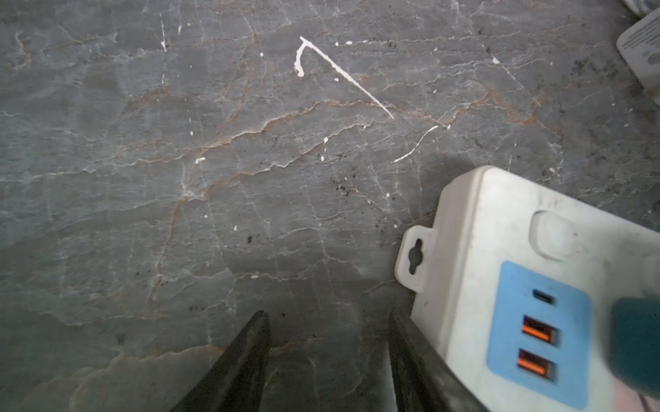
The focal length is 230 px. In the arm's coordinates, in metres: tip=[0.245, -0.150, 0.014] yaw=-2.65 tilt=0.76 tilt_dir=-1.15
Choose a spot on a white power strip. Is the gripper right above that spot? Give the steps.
White power strip: at (503, 219)
Going straight down, the gripper lands at: (327, 325)
Gap right in the image ≈ 0.063 m
Gap up in the image ≈ 0.038 m
Image right, in the arm's axes = (cos(yaw), sin(yaw)) = (cos(-2.65), sin(-2.65)) = (-0.882, -0.472)
Image up, in the arm's axes = (-sin(yaw), cos(yaw)) = (0.472, -0.882)
Move = gap right × image right + gap up × image up = 0.063 × (-0.882, -0.472) + 0.038 × (0.472, -0.882) = (-0.038, -0.063) m
Target = tip + move = (0.245, -0.150) + (-0.038, -0.063) = (0.207, -0.213) m
Length of the move = √((-0.038)² + (-0.063)²) = 0.074 m
Lined up (within 0.02 m)? 0.074 ≥ 0.02, so no
